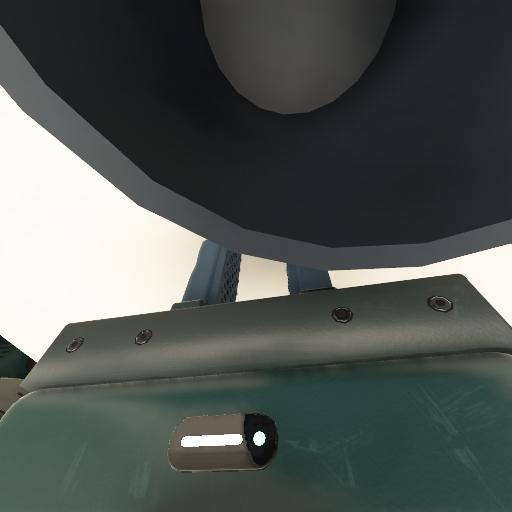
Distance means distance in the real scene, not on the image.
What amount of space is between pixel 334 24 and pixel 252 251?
118mm

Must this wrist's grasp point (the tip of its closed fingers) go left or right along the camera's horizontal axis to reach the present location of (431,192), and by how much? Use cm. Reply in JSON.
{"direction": "right", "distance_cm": 2.4}

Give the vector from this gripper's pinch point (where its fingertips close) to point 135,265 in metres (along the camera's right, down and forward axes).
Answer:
(-0.092, 0.029, 0.037)

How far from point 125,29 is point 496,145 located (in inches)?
2.43

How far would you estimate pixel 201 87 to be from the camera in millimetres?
68

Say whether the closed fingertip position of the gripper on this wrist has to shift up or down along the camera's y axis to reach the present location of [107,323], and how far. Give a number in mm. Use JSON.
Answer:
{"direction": "down", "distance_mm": 41}

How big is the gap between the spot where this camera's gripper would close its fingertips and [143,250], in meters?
0.089

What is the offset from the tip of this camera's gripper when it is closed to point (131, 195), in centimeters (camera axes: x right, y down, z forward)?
(-1.8, 1.5, -12.1)

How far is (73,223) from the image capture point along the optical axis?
0.167 meters

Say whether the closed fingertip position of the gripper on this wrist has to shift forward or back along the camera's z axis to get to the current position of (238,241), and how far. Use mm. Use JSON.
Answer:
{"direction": "back", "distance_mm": 118}

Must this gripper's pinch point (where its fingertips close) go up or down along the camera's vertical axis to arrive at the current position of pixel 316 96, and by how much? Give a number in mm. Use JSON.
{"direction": "up", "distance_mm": 51}

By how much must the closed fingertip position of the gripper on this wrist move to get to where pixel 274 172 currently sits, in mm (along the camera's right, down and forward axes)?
(1, 5, -99)

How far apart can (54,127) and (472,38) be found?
8.5 centimetres

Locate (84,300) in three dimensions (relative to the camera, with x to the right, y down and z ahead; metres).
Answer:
(-0.144, 0.037, 0.213)

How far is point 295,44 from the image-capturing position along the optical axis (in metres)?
0.106

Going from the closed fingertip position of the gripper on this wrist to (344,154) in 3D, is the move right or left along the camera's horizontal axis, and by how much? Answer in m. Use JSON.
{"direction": "right", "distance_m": 0.019}

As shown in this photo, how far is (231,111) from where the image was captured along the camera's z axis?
0.259 ft

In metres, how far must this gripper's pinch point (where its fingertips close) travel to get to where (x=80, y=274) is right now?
0.149

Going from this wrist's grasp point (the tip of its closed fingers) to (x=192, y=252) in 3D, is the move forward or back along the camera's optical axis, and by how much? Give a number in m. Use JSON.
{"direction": "forward", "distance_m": 0.028}

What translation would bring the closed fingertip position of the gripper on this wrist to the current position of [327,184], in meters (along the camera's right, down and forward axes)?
(0.011, 0.008, -0.101)
